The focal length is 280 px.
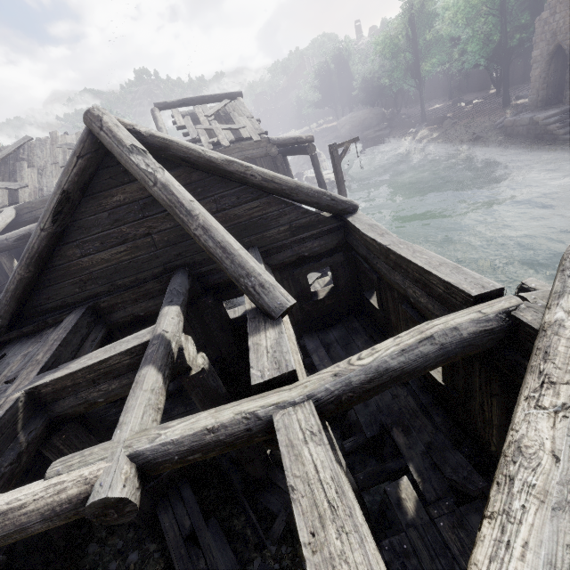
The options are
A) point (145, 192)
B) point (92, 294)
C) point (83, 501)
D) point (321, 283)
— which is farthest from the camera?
point (321, 283)

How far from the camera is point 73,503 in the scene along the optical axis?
247 centimetres

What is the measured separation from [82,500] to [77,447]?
2908 millimetres

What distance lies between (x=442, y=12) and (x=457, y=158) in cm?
1416

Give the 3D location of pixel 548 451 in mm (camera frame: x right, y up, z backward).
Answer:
(1371, -870, -1484)

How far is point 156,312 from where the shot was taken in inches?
266

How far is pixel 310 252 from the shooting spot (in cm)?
694

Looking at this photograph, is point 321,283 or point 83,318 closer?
point 83,318

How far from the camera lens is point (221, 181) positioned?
5859mm

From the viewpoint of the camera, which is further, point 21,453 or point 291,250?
point 291,250

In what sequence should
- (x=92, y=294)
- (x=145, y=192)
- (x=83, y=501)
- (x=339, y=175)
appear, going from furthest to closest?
(x=339, y=175)
(x=92, y=294)
(x=145, y=192)
(x=83, y=501)

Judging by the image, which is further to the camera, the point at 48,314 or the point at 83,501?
the point at 48,314

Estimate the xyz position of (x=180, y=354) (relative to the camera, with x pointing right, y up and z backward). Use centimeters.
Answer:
(-163, -108, -444)

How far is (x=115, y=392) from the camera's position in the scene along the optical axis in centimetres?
446

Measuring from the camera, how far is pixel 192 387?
4777mm

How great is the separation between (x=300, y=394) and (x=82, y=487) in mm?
2061

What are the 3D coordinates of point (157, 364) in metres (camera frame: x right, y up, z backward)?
(-1.66, -1.03, -3.70)

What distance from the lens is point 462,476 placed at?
414 cm

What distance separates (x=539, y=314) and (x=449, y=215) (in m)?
17.4

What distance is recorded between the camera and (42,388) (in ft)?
13.8

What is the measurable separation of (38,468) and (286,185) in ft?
28.3

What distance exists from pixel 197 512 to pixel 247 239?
232 inches

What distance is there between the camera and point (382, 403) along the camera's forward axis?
5.78m
